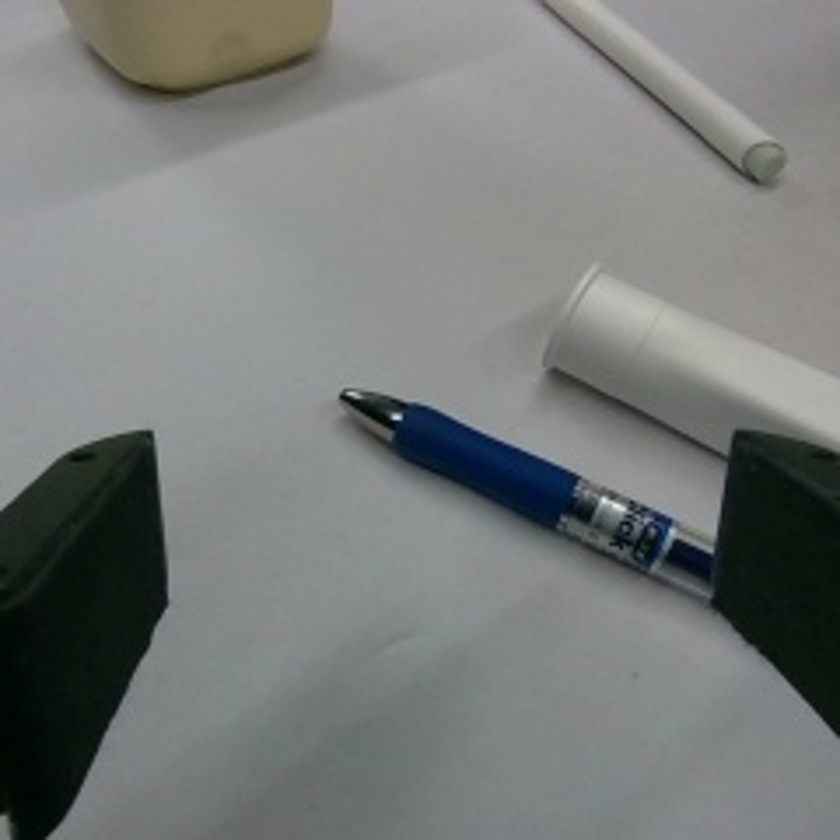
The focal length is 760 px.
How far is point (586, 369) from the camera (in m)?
0.170
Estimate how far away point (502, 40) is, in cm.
29.7
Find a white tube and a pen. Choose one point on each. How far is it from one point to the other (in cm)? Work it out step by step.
White tube: pixel (663, 358), depth ≈ 16.1 cm
Pen: pixel (561, 498), depth ≈ 15.0 cm
Offset in the image plane ≈ 3.8 cm
Depth offset = 16.1 - 15.0 = 1.1 cm
Total distance = √(offset in the image plane² + depth offset²) = √(3.8² + 1.1²) = 4.0 cm
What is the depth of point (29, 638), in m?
0.063
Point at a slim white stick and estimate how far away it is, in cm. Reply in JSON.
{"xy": [719, 124], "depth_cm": 24.5}
